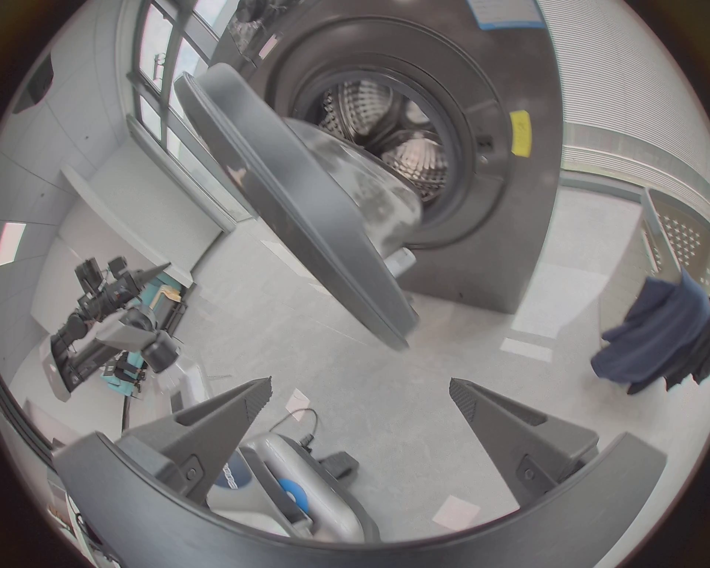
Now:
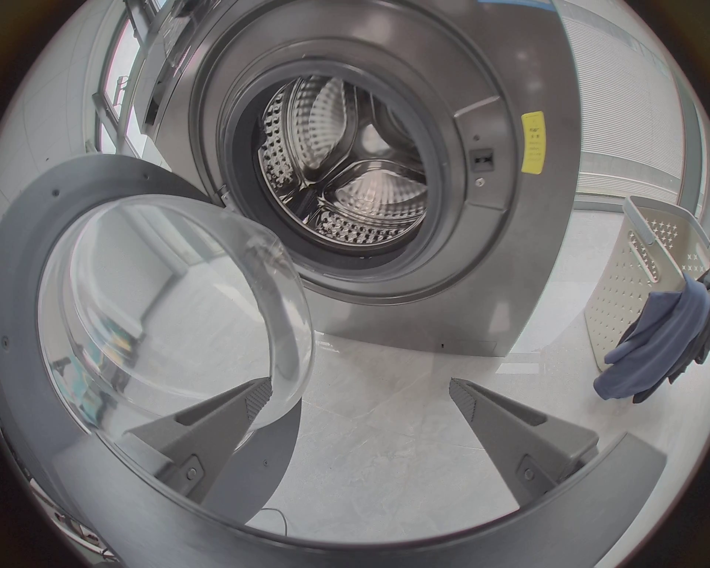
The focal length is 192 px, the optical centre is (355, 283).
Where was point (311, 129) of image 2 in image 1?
[361, 106]
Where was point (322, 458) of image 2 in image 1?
[348, 379]
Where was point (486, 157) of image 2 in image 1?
[487, 142]
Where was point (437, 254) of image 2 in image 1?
[455, 211]
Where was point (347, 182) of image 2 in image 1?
[392, 148]
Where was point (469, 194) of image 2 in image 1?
[476, 168]
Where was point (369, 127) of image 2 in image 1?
[413, 101]
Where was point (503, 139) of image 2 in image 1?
[499, 130]
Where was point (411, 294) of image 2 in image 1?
[435, 243]
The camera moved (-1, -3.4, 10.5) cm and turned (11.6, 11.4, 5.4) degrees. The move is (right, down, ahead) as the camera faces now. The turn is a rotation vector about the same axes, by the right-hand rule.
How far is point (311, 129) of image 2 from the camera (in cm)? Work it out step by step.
Same point in image 1: (361, 106)
Lens distortion: too large to triangulate
Depth by eye ~ 41.0 cm
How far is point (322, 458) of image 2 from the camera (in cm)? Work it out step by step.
Same point in image 1: (348, 379)
Lens distortion: too large to triangulate
Depth by eye ~ 39.3 cm
